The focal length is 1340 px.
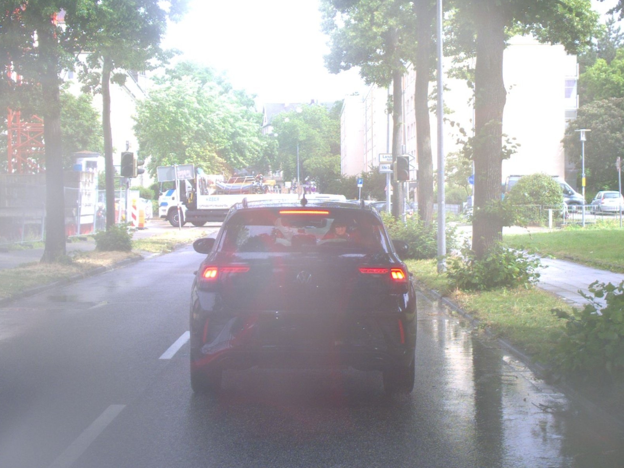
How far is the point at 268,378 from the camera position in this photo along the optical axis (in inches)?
386

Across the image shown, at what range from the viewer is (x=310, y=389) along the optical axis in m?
9.81

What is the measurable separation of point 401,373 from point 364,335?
1.30 feet

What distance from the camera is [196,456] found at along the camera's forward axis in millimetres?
8115

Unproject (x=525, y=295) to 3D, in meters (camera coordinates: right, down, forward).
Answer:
(3.26, 0.94, 20.50)

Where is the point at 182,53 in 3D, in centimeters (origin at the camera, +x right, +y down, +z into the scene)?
(-341, -472, 3549)

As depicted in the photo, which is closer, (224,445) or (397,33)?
(224,445)

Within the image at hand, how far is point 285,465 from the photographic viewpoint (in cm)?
787

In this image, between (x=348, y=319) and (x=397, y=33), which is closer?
(x=348, y=319)

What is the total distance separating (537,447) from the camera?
31.5 feet

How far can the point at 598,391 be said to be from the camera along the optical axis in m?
10.1

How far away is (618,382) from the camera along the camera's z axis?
9.87m

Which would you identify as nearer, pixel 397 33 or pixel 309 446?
pixel 309 446

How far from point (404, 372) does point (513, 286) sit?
11.8 m

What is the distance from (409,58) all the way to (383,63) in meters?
4.31

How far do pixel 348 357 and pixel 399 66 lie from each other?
3570cm

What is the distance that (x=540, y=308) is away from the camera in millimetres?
18252

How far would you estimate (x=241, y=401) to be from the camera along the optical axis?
390 inches

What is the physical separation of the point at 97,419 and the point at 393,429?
211cm

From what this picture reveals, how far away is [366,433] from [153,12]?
2314cm

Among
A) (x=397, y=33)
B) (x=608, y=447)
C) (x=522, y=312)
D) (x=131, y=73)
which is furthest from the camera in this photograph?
(x=397, y=33)

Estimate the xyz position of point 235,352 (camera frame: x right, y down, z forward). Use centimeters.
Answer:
(-56, 86, 983)

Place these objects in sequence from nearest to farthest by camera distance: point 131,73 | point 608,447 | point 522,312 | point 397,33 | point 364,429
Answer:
point 608,447 < point 364,429 < point 522,312 < point 131,73 < point 397,33
